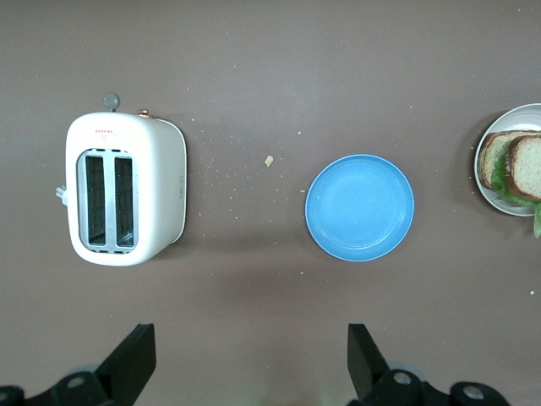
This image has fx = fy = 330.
The camera is separated from the spot at pixel <294, 313> by 65.8 cm.
In the comparison between the spot at pixel <159, 129> and the spot at pixel <243, 183>, the closer to the camera is the spot at pixel <159, 129>.
The actual distance between the spot at pixel <86, 350> and the spot at pixel <159, 129> is close to 50.8 cm.
The camera sees the spot at pixel <503, 329> at a depth of 65.4 cm.
The z-distance from the camera to the spot at pixel <86, 350> is 68.2 cm.
